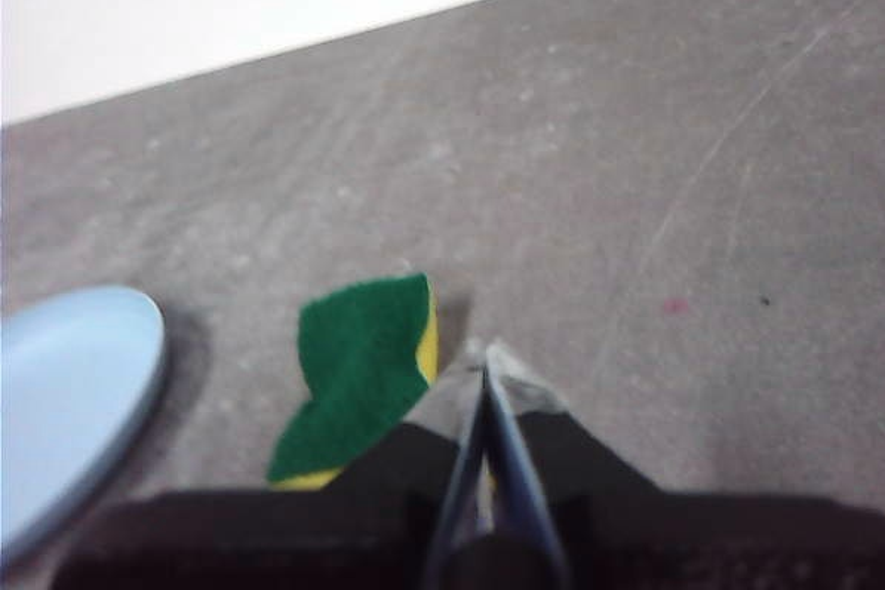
What direction, left or right, puts the gripper in line with the sponge seen at [360, 368]?
[a] left
[b] right
a
With 2 in more along my pointing direction, would I still be short of the sponge seen at [360, 368]?
[a] No
[b] Yes
b
In this image, how far are the gripper's fingertips from the plate seen at [67, 398]?
[a] 9 in
[b] 6 in
[c] 14 in
c
